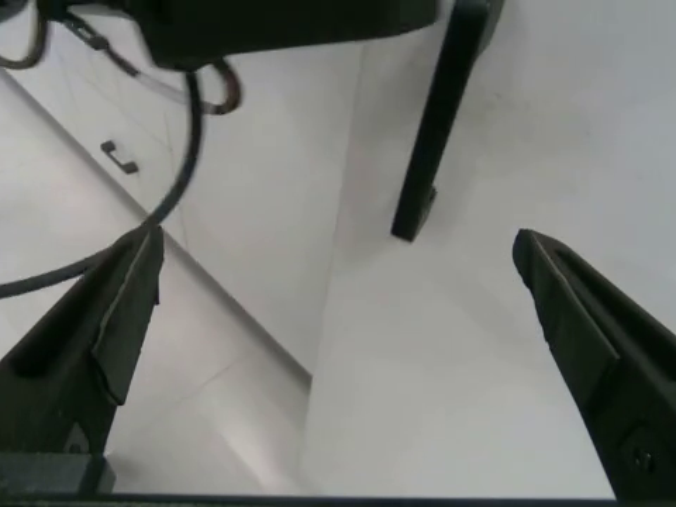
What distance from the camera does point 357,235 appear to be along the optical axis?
420 mm

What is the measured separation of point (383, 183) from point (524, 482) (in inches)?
11.50

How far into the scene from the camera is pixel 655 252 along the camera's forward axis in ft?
0.841

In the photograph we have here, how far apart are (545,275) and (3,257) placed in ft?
3.506

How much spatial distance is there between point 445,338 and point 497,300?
0.075 meters

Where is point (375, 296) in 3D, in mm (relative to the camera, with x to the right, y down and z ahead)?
(35, 41, 446)

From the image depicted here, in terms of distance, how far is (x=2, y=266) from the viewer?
2.878ft

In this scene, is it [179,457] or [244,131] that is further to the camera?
[179,457]

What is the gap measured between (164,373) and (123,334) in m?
0.741

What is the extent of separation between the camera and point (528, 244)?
0.118 meters

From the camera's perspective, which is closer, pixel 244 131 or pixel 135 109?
pixel 244 131

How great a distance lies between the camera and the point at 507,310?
1.132 ft

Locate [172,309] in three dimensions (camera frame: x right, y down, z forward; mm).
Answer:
(-312, 104, 854)

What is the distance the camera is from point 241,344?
81.9cm

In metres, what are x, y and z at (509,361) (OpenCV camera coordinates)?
(0.132, 0.083, 0.368)

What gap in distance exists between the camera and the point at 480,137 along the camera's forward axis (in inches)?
11.67

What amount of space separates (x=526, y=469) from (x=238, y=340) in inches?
21.21

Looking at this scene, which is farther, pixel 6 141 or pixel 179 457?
pixel 6 141

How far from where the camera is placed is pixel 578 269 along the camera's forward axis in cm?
10.5

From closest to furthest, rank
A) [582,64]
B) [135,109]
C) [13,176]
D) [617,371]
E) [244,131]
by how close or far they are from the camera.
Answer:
[617,371] → [582,64] → [244,131] → [135,109] → [13,176]

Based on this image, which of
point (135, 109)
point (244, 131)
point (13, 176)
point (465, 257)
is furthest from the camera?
point (13, 176)

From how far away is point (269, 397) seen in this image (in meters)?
0.759

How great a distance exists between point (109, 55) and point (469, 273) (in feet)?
2.000
